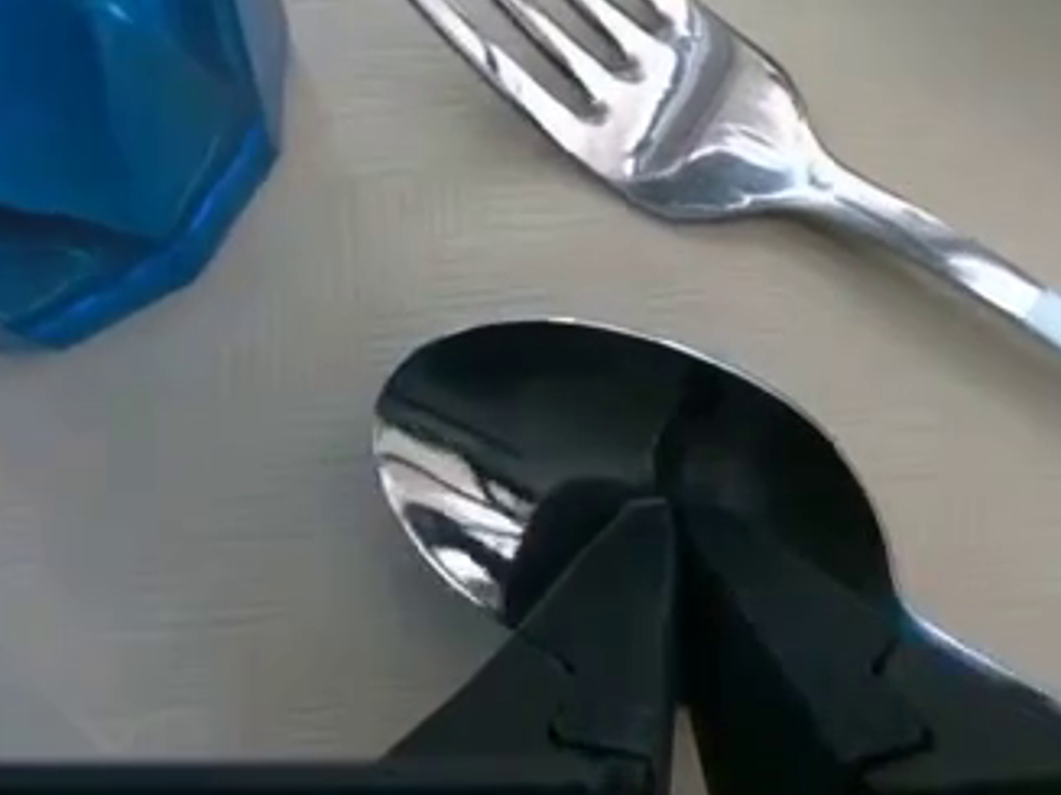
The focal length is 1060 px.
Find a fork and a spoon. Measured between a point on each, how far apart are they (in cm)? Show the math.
Fork: pixel (686, 128), depth ~ 12.0 cm
Spoon: pixel (543, 416), depth ~ 11.1 cm
Gap in the image plane ~ 3.6 cm
Depth gap = 12.0 - 11.1 = 0.9 cm
Total distance = sqrt(gap in the image plane**2 + depth gap**2) = sqrt(3.6**2 + 0.9**2) = 3.7 cm
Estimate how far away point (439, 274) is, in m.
0.115
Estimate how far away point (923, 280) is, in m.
0.118
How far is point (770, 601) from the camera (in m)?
0.081
